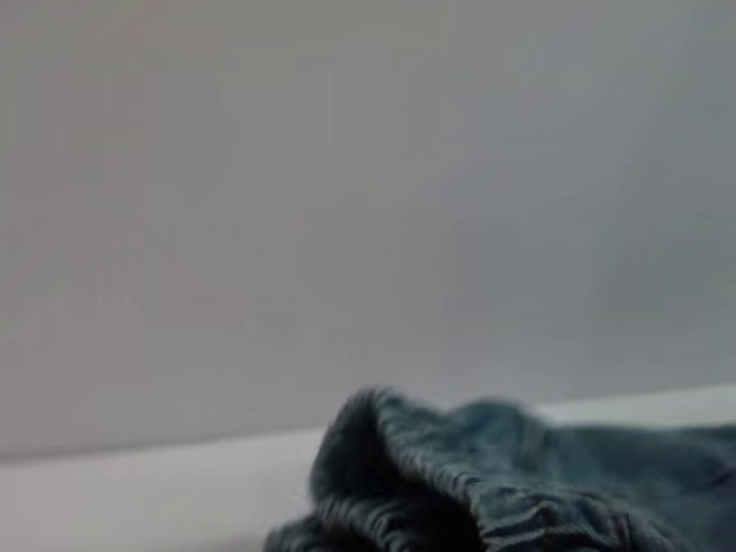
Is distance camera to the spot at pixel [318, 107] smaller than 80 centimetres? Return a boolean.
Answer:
True
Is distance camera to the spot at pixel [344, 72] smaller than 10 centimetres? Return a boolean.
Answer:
False
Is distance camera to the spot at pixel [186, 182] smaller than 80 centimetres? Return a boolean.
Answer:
True
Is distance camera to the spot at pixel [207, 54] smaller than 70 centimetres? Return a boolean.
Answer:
True
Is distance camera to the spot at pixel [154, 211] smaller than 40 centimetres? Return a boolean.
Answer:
True
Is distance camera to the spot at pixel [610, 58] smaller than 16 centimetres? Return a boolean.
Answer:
False
